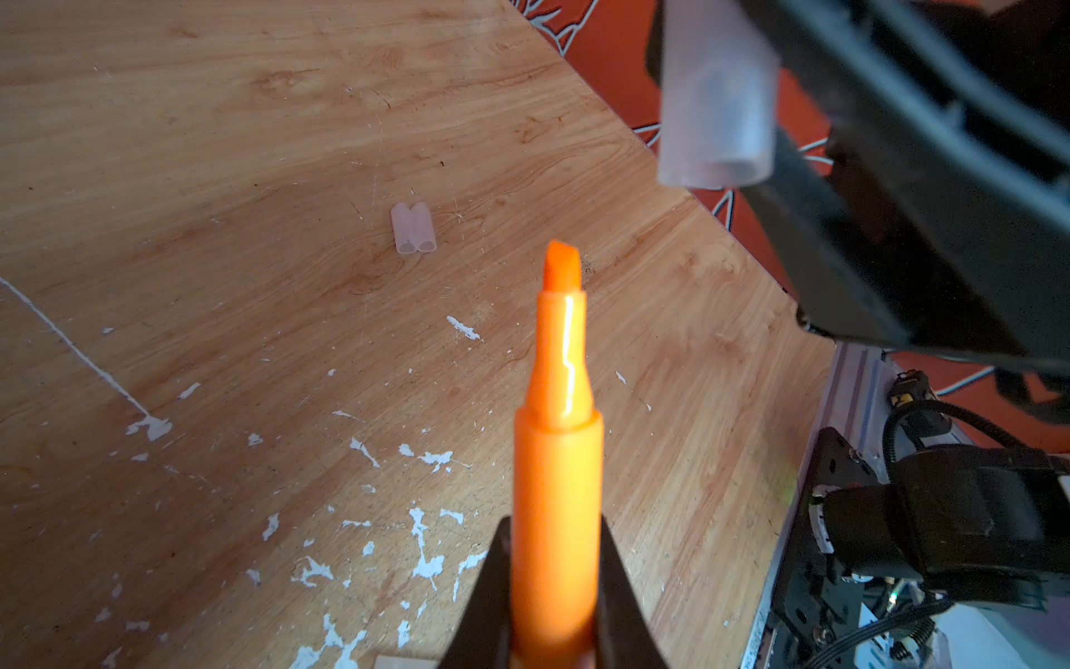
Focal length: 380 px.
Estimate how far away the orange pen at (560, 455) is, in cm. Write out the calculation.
Real size ≈ 1.5 cm
Edge pixels: (514, 454), (601, 456)
Size in the image = sqrt((601 - 514)^2 + (456 - 454)^2) = 87 px
Distance from the camera = focal length * real size / size in the image = 380 * 1.5 / 87 = 6.6 cm
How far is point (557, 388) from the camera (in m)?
0.06
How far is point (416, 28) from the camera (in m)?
0.43
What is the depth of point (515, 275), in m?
0.33
